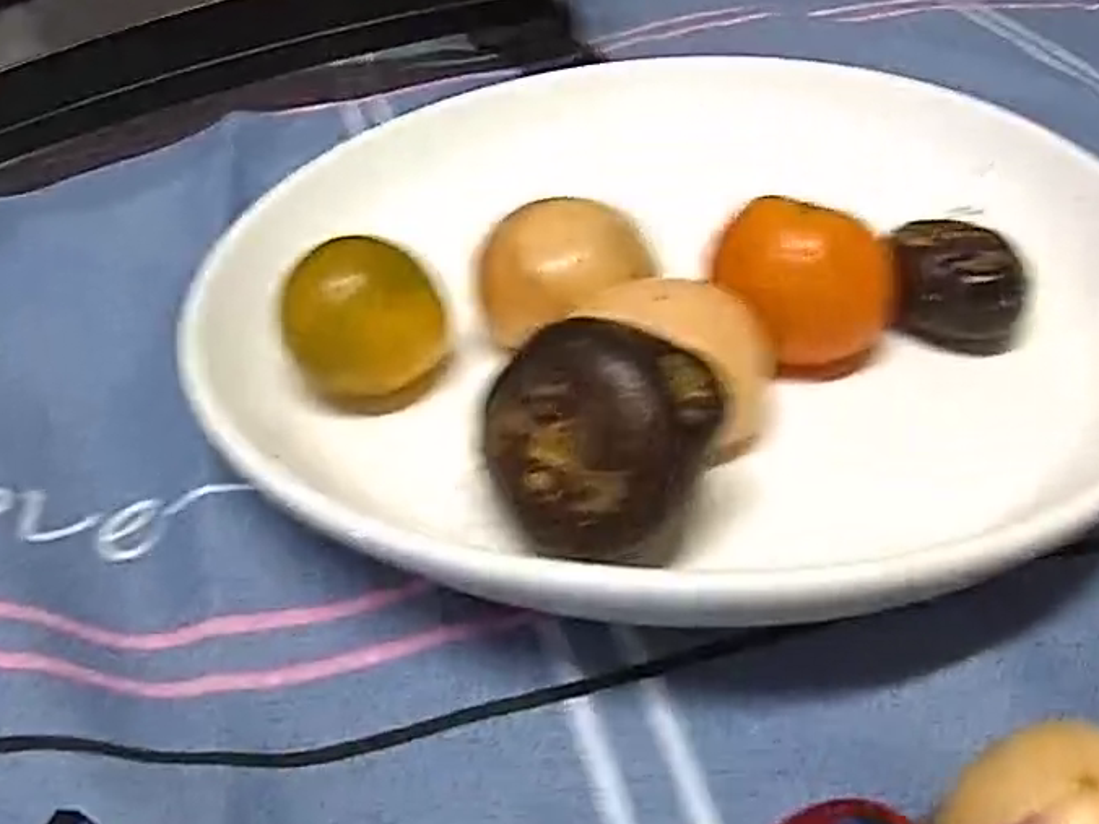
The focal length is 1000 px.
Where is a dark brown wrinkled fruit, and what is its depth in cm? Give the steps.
Position in the image: (603, 421)
Opposite edges: (486, 397), (695, 484)
Size in the image = sqrt((695 - 486)**2 + (484 - 397)**2) = 226 px
Real size ~ 4.1 cm
Depth = focal length * real size / size in the image = 1000 * 4.1 / 226 = 18.1 cm
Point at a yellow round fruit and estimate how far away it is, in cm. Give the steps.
Position in the image: (360, 304)
Opposite edges: (314, 247), (412, 393)
Size in the image = sqrt((412 - 314)**2 + (393 - 247)**2) = 176 px
Real size ~ 4.1 cm
Depth = focal length * real size / size in the image = 1000 * 4.1 / 176 = 23.3 cm
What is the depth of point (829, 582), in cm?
14.1
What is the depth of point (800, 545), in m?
0.19
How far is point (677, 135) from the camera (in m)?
0.31
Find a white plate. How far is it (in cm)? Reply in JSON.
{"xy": [901, 480], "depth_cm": 19.6}
